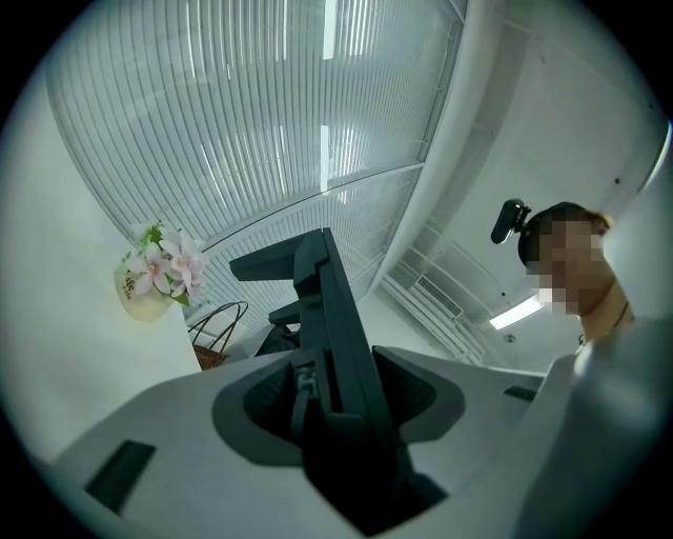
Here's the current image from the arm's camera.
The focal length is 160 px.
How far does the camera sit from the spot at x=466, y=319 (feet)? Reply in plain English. Approximately 7.2 ft.
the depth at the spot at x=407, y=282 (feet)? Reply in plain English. About 8.8 ft.
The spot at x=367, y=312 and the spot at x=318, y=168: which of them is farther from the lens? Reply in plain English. The farther one is the spot at x=367, y=312.
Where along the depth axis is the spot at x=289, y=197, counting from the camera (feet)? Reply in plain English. Its depth is about 1.7 ft.
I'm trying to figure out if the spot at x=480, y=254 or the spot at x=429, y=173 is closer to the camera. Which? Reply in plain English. The spot at x=429, y=173 is closer.
